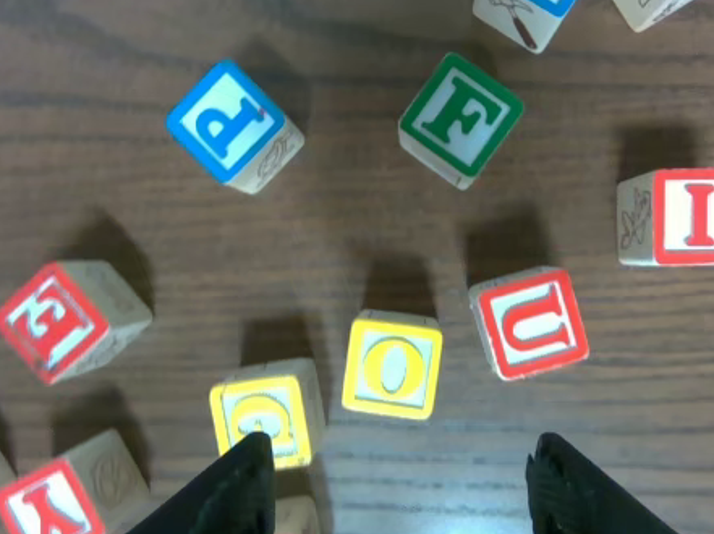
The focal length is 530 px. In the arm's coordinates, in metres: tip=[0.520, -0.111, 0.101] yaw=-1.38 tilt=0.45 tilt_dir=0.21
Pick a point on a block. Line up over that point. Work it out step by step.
Block: pixel (463, 114)
Where the gripper would land: (396, 382)
Offset right in the image ~ 0.021 m
Offset up in the image ~ 0.086 m
Image right, in the arm's axes = (cos(yaw), sin(yaw)) = (cos(-1.38), sin(-1.38)) = (0.190, -0.982)
Image up, in the arm's axes = (-sin(yaw), cos(yaw)) = (0.982, 0.190)
Move = offset right * image right + offset up * image up = 0.021 * (0.190, -0.982) + 0.086 * (0.982, 0.190) = (0.088, -0.004) m
Goal = tip + move = (0.520, -0.111) + (0.088, -0.004) = (0.608, -0.115) m
Length of the move = sqrt(0.088**2 + (-0.004)**2) = 0.088 m
Lined up to begin with (within 0.02 m)? 0.088 >= 0.02, so no
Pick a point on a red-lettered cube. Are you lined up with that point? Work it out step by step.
Red-lettered cube: pixel (75, 316)
Where the gripper would land: (396, 382)
Offset right in the image ~ -0.105 m
Offset up in the image ~ 0.020 m
Image right, in the arm's axes = (cos(yaw), sin(yaw)) = (cos(-1.38), sin(-1.38)) = (0.190, -0.982)
Image up, in the arm's axes = (-sin(yaw), cos(yaw)) = (0.982, 0.190)
Move = offset right * image right + offset up * image up = -0.105 * (0.190, -0.982) + 0.020 * (0.982, 0.190) = (0.000, 0.107) m
Goal = tip + move = (0.520, -0.111) + (0.000, 0.107) = (0.520, -0.004) m
Length of the move = sqrt(0.000**2 + 0.107**2) = 0.107 m
Lined up (within 0.02 m)? 0.107 >= 0.02, so no
